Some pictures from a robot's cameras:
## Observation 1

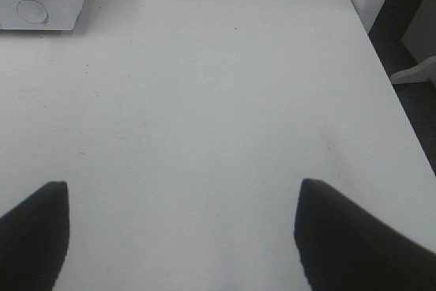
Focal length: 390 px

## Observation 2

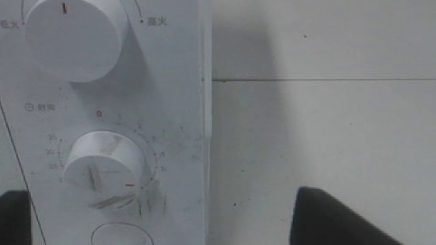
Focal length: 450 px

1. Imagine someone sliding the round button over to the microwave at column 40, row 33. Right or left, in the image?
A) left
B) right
A) left
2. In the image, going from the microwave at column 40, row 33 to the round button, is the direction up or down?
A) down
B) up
A) down
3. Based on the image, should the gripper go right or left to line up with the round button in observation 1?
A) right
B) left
B) left
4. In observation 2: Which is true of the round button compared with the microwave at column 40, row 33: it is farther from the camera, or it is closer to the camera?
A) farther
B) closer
A) farther
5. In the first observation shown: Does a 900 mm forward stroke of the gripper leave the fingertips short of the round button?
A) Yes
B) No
B) No
